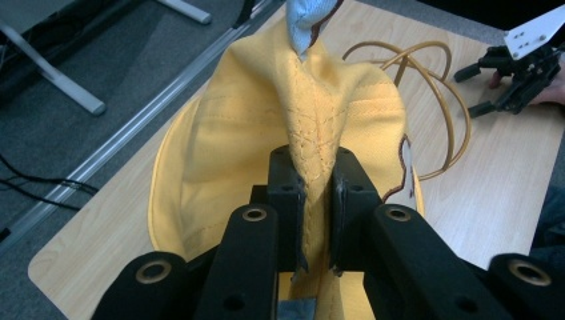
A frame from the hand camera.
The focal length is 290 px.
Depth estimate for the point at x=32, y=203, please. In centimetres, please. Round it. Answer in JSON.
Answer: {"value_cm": 118}
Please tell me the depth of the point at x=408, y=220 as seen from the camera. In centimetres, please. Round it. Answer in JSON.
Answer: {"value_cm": 7}
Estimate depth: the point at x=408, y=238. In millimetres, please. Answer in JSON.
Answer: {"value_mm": 64}
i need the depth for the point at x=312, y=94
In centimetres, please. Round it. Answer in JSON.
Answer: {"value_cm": 10}
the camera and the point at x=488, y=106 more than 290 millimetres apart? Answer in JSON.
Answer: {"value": true}
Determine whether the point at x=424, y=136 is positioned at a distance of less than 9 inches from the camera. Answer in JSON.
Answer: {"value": false}
